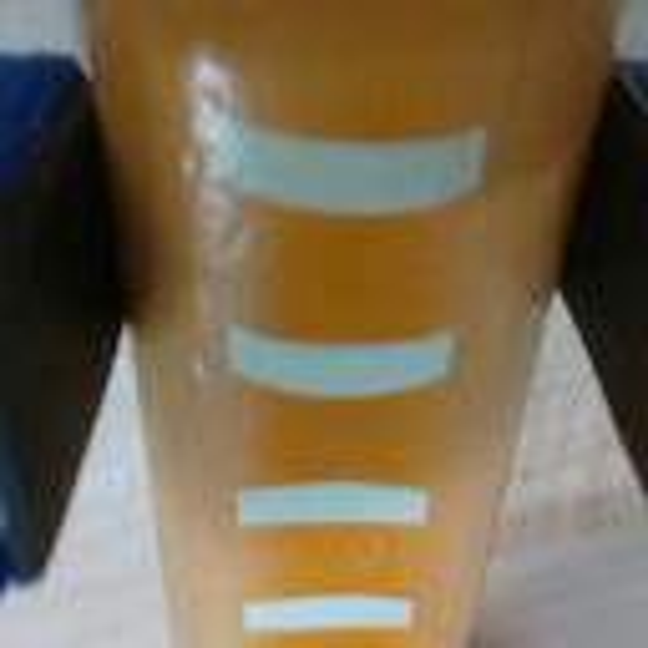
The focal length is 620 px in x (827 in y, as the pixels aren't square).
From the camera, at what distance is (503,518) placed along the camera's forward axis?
11.2 cm

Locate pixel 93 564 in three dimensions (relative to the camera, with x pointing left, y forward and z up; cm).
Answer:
(3.9, 10.7, -3.1)

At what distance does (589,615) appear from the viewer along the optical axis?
4.95 inches

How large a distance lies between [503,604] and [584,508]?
0.023m

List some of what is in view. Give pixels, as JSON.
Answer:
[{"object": "orange cup", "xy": [356, 240]}, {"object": "clamp", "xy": [341, 341]}]

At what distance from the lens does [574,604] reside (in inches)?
4.87

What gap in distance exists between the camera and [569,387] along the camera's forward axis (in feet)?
0.319

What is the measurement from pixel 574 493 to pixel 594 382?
0.020 m

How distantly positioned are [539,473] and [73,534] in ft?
0.255

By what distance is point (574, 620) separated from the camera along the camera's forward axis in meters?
0.126

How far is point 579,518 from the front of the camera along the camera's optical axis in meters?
0.112

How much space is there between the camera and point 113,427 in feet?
0.306

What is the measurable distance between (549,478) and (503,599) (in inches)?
1.01

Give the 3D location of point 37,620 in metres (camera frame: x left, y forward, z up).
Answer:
(0.052, 0.113, -0.040)

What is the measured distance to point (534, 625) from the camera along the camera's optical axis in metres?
0.126
